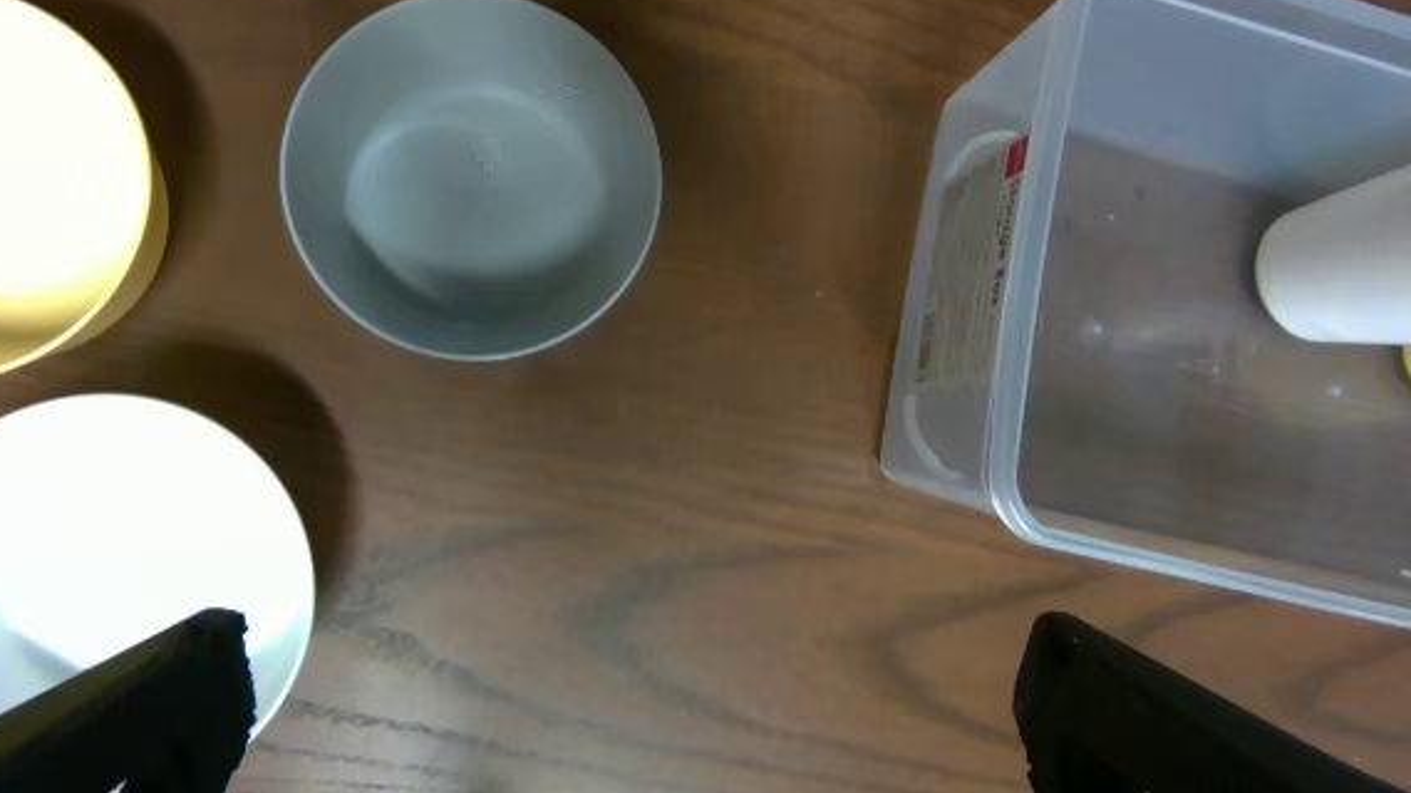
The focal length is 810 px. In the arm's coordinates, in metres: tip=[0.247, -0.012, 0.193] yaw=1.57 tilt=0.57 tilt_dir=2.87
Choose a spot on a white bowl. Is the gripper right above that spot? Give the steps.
White bowl: pixel (97, 521)
Spot straight below the gripper: (525, 509)
Error right in the picture ≈ -0.145 m
Error up in the picture ≈ -0.004 m
Picture right, in the arm's axes = (cos(yaw), sin(yaw)) = (cos(1.57), sin(1.57)) = (0.001, 1.000)
Picture up, in the arm's axes = (-sin(yaw), cos(yaw)) = (-1.000, 0.001)
Move = error right × picture right + error up × picture up = -0.145 × (0.001, 1.000) + (-0.004) × (-1.000, 0.001) = (0.004, -0.145) m
Goal = tip + move = (0.247, -0.012) + (0.004, -0.145) = (0.251, -0.157) m
Length of the move = √(0.004² + (-0.145)²) = 0.145 m
Lined up (within 0.02 m)? 0.145 ≥ 0.02, so no
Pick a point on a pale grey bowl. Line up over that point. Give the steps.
Pale grey bowl: pixel (472, 154)
Spot straight below the gripper: (525, 509)
Error right in the picture ≈ -0.023 m
Error up in the picture ≈ 0.131 m
Picture right, in the arm's axes = (cos(yaw), sin(yaw)) = (cos(1.57), sin(1.57)) = (0.001, 1.000)
Picture up, in the arm's axes = (-sin(yaw), cos(yaw)) = (-1.000, 0.001)
Move = error right × picture right + error up × picture up = -0.023 × (0.001, 1.000) + 0.131 × (-1.000, 0.001) = (-0.131, -0.023) m
Goal = tip + move = (0.247, -0.012) + (-0.131, -0.023) = (0.116, -0.035) m
Length of the move = √((-0.131)² + (-0.023)²) = 0.133 m
Already lined up (within 0.02 m)? 0.133 ≥ 0.02, so no
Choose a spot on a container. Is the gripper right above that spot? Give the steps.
Container: pixel (1176, 442)
Spot straight below the gripper: (525, 509)
Error right in the picture ≈ 0.273 m
Error up in the picture ≈ 0.028 m
Picture right, in the arm's axes = (cos(yaw), sin(yaw)) = (cos(1.57), sin(1.57)) = (0.001, 1.000)
Picture up, in the arm's axes = (-sin(yaw), cos(yaw)) = (-1.000, 0.001)
Move = error right × picture right + error up × picture up = 0.273 × (0.001, 1.000) + 0.028 × (-1.000, 0.001) = (-0.028, 0.273) m
Goal = tip + move = (0.247, -0.012) + (-0.028, 0.273) = (0.219, 0.261) m
Length of the move = √((-0.028)² + 0.273²) = 0.274 m
Lined up (within 0.02 m)? 0.274 ≥ 0.02, so no
